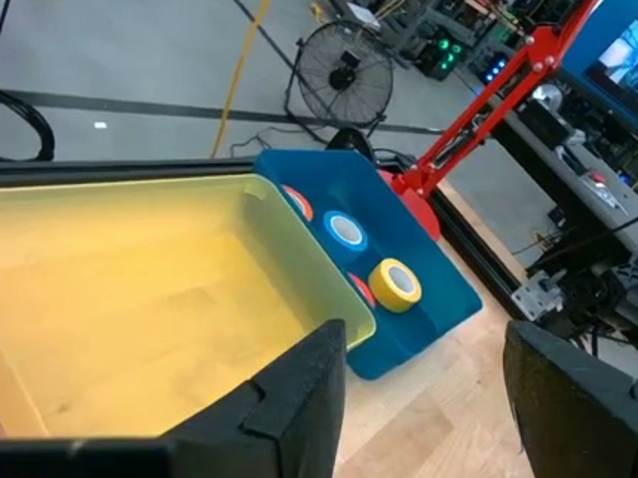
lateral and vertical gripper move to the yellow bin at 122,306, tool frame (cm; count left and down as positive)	(20, 10)
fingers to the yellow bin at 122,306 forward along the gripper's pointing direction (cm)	22
